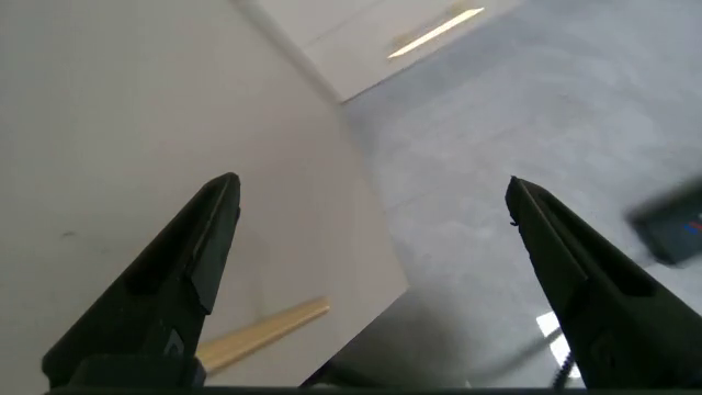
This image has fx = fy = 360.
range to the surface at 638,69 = 0.690 m.
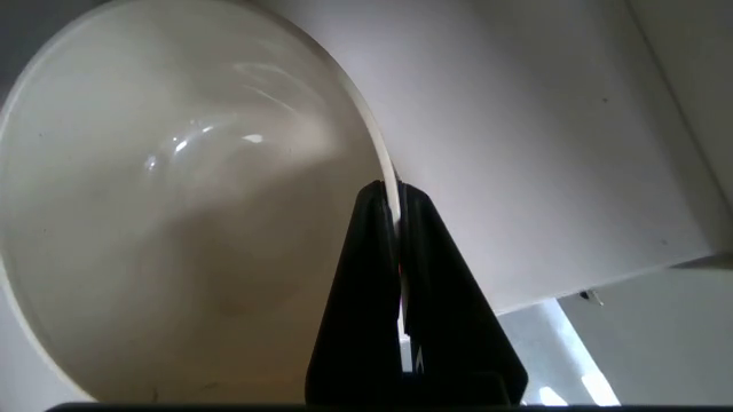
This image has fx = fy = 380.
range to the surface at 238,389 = 0.154 m.
